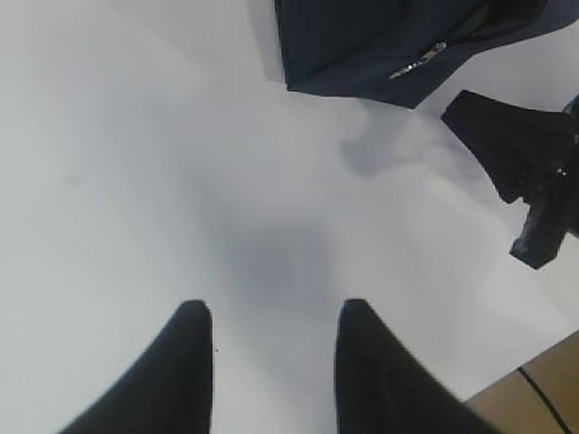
how far away is the point at (141, 365) from the camera in this shot
Measure in millimeters. Roughly is fine. -> 91
how far away is the point at (107, 404) from the point at (141, 365)
Measure in millimeters. Roughly is fine. -> 8
Can you tell how far the point at (117, 157) is from the camera? Measure in millimeters. Roughly is fine. -> 431
Which one is deeper in the image, the point at (107, 404) or the point at (23, 65)? -> point at (23, 65)
Which is farther away in this picture, the point at (356, 63) or the point at (110, 31)? -> point at (110, 31)
Tell me how far it is between the point at (23, 65) and the point at (356, 63). Measure in millimeters. Roughly is fine. -> 227
